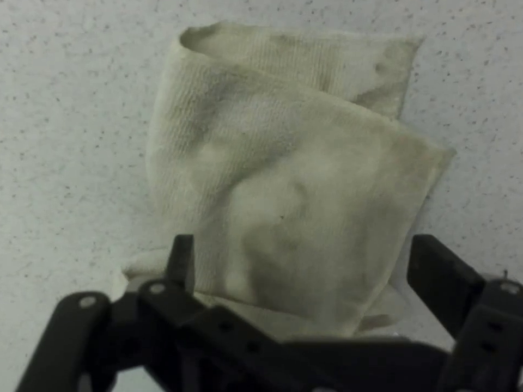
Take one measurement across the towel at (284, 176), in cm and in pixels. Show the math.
Actual size ~ 15.0 cm
Endpoints: (147, 151), (422, 202)
Size in the image = sqrt((422 - 147)**2 + (202 - 151)**2) = 280 px
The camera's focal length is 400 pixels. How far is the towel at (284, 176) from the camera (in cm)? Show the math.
Distance from the camera = focal length * actual size / size in the image = 400 * 15.0 / 280 = 21.4 cm
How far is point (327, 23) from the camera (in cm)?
18.5
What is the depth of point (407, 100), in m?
0.200
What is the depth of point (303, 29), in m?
0.186
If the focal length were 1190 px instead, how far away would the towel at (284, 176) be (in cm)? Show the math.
Distance from the camera = focal length * actual size / size in the image = 1190 * 15.0 / 280 = 63.8 cm
